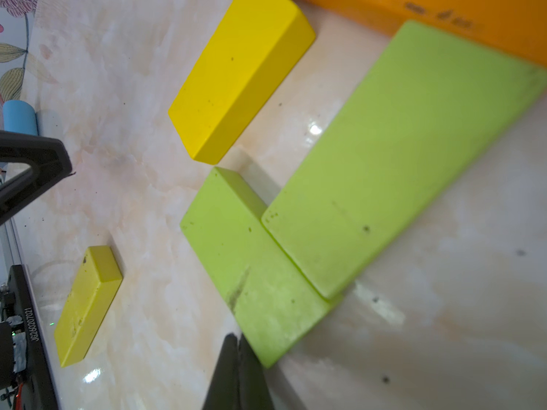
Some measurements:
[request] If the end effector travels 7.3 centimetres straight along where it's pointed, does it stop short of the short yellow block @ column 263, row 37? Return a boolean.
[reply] false
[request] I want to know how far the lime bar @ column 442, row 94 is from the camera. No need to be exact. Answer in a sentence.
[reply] Seen from the camera, the lime bar @ column 442, row 94 lies at a depth of 5 centimetres.
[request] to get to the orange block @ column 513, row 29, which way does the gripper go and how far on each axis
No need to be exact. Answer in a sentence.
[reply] Relative to the jaws and in their own frame, the orange block @ column 513, row 29 is 5 centimetres right, 10 centimetres up and 1 centimetre back.
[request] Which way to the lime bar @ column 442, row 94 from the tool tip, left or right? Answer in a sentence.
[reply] Relative to the end effector, the lime bar @ column 442, row 94 falls on the right.
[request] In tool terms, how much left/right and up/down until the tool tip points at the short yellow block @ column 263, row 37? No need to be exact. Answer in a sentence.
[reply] Before approaching the short yellow block @ column 263, row 37, the arm must first move 1 centimetre right and 10 centimetres up.
